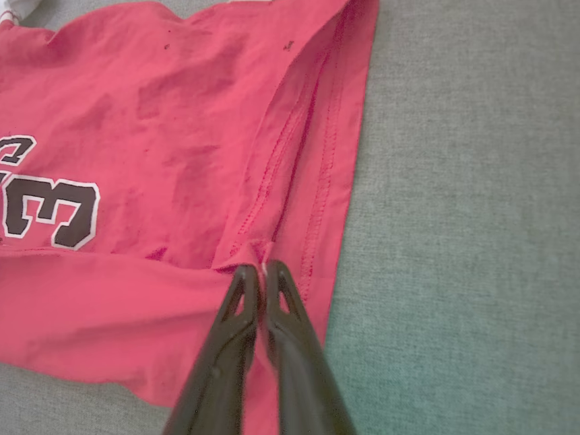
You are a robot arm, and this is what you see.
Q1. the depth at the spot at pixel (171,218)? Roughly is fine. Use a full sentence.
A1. The distance between the lens and the spot at pixel (171,218) is 17 centimeters.

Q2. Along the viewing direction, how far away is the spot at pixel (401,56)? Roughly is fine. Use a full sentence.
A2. The depth of the spot at pixel (401,56) is 18 centimeters.

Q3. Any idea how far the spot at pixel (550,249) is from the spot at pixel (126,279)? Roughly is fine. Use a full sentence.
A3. A string stretched from the spot at pixel (550,249) to the spot at pixel (126,279) would measure 19 centimeters.

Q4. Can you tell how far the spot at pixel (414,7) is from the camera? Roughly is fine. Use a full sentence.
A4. The spot at pixel (414,7) appears at a camera distance of 19 centimeters.

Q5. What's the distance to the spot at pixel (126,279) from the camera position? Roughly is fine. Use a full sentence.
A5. The image puts the spot at pixel (126,279) at a depth of 15 centimeters.

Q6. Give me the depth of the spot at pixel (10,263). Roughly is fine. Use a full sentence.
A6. The estimated depth of the spot at pixel (10,263) from the camera is 18 centimeters.

